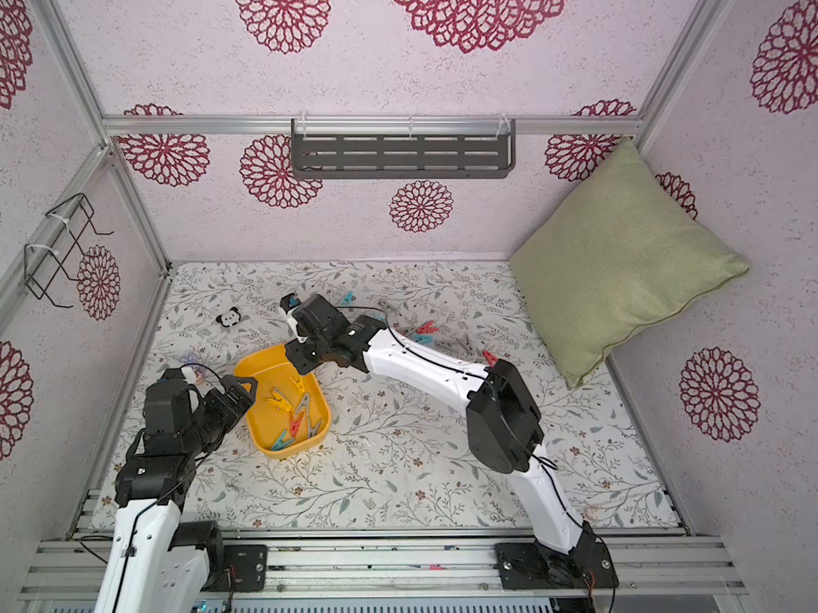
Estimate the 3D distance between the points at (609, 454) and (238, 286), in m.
0.966
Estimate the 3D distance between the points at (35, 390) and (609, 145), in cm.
132.7
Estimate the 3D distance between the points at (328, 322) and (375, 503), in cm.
38.2
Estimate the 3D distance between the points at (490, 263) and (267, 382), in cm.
71.8
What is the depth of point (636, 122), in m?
0.951
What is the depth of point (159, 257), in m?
1.230
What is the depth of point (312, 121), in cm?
94.1
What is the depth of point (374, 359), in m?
0.641
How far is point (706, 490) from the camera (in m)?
0.822
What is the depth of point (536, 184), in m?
1.102
